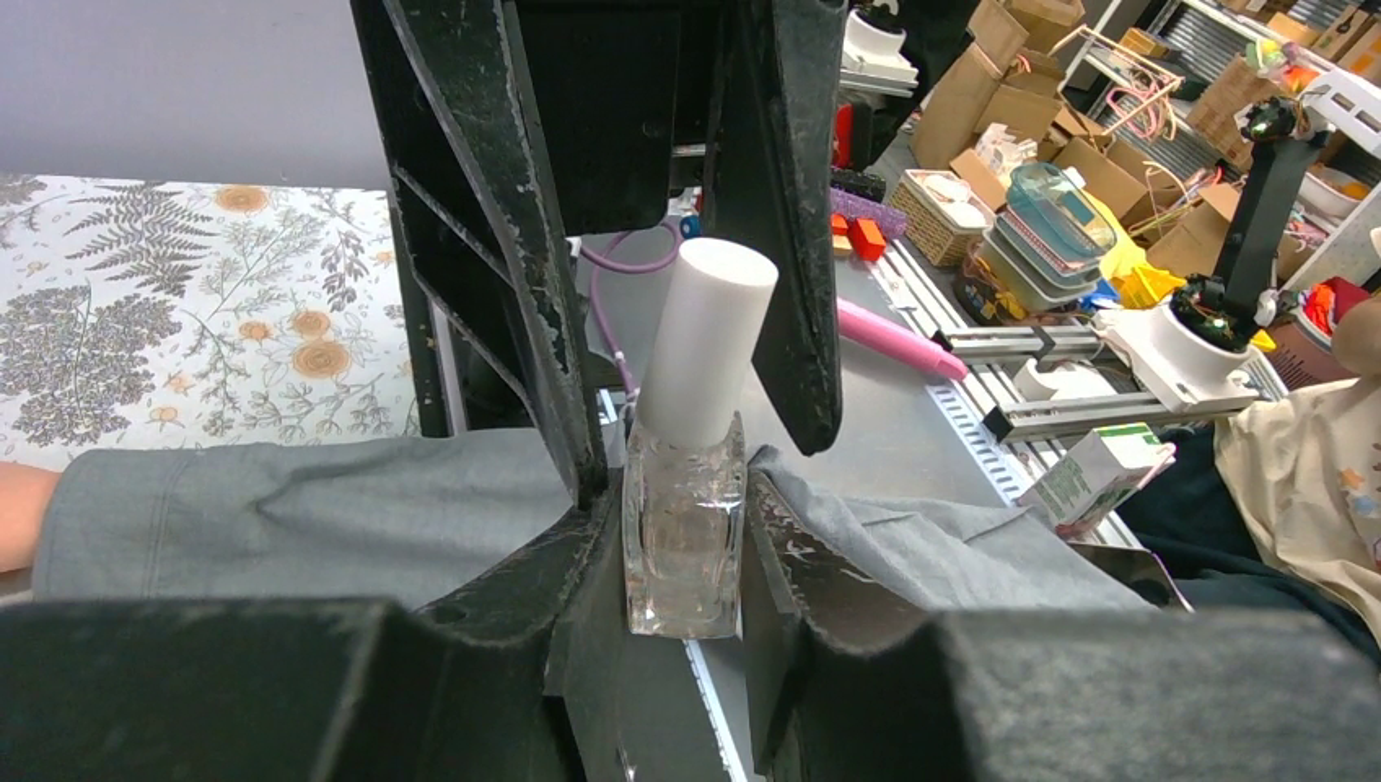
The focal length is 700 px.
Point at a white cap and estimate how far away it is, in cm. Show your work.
Position in the image: (722, 272)
Edge pixels: (672, 443), (734, 242)
Size in pixels = √((734 - 672)² + (443 - 242)²) = 210 px
Actual size ≈ 3.3 cm
Distance = focal length × actual size / size in pixels = 700 × 3.3 / 210 = 11.0 cm
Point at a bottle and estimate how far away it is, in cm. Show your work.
Position in the image: (688, 463)
Edge pixels: (670, 635), (715, 240)
Size in pixels = √((715 - 670)² + (635 - 240)²) = 398 px
Actual size ≈ 6.9 cm
Distance = focal length × actual size / size in pixels = 700 × 6.9 / 398 = 12.1 cm
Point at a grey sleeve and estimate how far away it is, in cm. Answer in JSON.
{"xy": [386, 517], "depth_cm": 41.6}
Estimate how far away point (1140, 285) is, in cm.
258.3
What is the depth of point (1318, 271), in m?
2.808
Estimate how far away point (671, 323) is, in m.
0.107
